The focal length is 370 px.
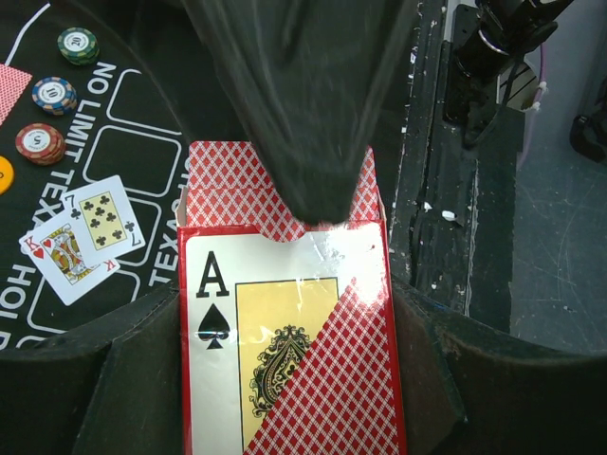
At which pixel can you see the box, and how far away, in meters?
[285,360], 0.104 meters

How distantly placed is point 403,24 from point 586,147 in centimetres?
55.3

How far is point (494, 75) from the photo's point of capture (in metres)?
0.493

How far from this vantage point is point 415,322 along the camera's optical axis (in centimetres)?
9.4

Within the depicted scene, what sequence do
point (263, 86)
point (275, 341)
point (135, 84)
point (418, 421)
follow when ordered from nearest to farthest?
1. point (418, 421)
2. point (263, 86)
3. point (275, 341)
4. point (135, 84)

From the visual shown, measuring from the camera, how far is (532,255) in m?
0.455

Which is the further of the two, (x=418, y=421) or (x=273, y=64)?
(x=273, y=64)

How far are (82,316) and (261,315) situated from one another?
346 millimetres

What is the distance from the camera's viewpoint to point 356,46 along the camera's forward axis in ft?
0.258

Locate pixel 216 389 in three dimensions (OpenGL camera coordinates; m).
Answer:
(-0.010, -0.020, -0.048)

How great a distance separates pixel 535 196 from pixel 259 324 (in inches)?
19.97

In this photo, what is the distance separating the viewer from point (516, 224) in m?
0.463

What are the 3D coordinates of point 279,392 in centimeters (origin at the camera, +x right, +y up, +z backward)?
(-0.5, -4.5, -10.3)

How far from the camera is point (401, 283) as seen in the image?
0.388 feet

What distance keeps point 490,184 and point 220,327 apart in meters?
0.477

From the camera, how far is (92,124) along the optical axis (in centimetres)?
42.0

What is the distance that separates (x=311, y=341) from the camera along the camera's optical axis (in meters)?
0.106

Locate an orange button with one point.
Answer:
(3, 172)

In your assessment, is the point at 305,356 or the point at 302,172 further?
the point at 305,356
